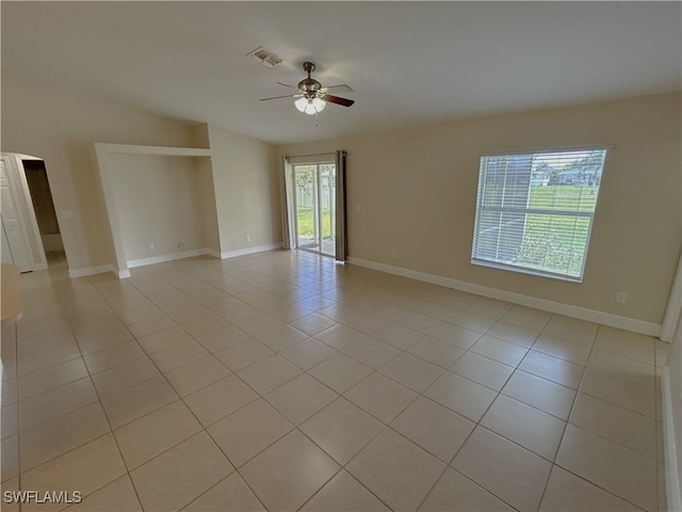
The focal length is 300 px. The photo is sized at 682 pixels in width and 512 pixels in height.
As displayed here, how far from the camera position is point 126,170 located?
18.2 ft

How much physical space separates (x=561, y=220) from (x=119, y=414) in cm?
470

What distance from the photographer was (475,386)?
2.43m

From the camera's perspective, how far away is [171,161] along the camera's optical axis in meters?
6.05

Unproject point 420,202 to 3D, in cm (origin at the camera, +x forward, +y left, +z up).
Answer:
(478, -126, 85)

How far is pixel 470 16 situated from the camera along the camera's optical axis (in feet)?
6.95

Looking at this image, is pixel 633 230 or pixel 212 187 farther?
pixel 212 187

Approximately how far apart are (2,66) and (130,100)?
142cm

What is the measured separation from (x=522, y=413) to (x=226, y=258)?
579cm

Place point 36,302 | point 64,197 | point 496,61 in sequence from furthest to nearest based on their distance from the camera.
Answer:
point 64,197
point 36,302
point 496,61

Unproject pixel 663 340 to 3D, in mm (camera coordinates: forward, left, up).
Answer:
(3078, -3297, -866)

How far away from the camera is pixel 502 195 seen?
4023 millimetres

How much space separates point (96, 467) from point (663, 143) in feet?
17.0

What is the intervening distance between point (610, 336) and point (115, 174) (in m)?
7.63

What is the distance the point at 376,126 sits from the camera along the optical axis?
4.82 meters

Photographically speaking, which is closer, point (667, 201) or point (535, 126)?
point (667, 201)

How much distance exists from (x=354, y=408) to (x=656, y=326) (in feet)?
11.0

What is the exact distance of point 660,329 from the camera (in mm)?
3129

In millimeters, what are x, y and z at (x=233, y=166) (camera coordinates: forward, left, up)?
(6281, 2235, 1857)

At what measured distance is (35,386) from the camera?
2.47 meters

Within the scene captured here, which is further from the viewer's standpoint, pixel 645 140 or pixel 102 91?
pixel 102 91

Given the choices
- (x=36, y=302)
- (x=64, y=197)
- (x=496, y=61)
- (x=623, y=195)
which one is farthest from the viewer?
(x=64, y=197)

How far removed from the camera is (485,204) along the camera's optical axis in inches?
165
